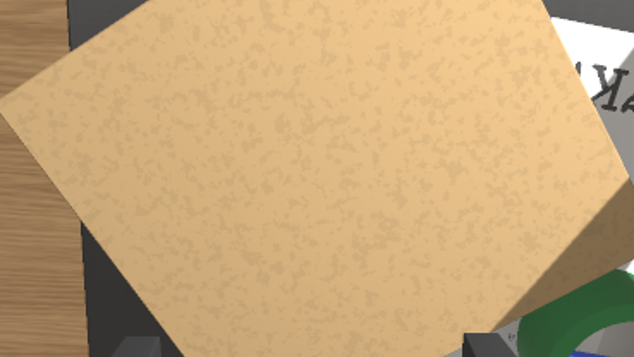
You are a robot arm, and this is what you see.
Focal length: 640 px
hmm, the box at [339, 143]... left of my hand or right?
(1) right
(2) left

1

hmm, point [243, 241]... left of my hand or right?
(1) right
(2) left

2

How far forward must the end effector still travel before its fingertips come level with the box?
(1) 14.4 cm
(2) 9.7 cm
(3) 21.3 cm

1

